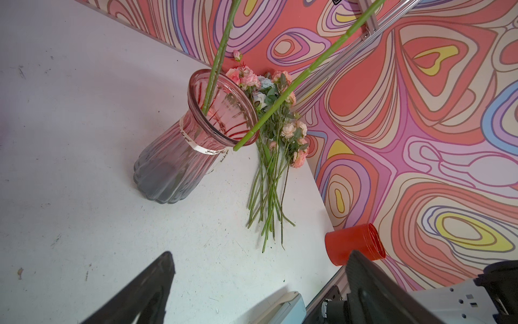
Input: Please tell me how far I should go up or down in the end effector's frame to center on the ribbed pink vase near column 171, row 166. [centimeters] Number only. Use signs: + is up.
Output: -3.4
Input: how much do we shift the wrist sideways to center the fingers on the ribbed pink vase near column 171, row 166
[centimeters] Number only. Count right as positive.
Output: -12.1
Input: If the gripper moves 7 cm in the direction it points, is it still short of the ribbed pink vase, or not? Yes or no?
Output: yes
